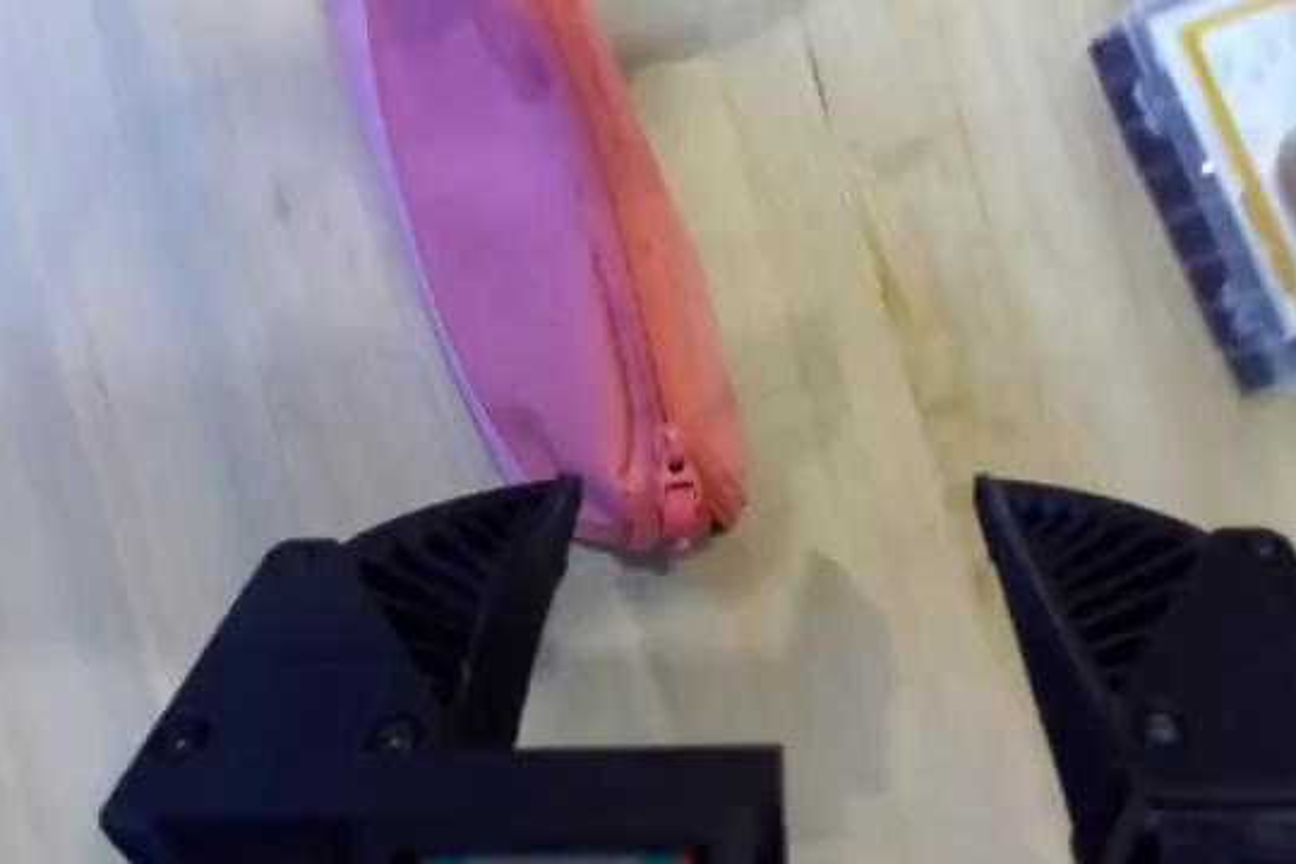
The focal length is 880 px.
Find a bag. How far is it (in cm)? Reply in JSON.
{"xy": [495, 241], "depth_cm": 26.1}
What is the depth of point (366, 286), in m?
0.300
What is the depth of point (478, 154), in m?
0.262
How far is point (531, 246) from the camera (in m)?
0.255
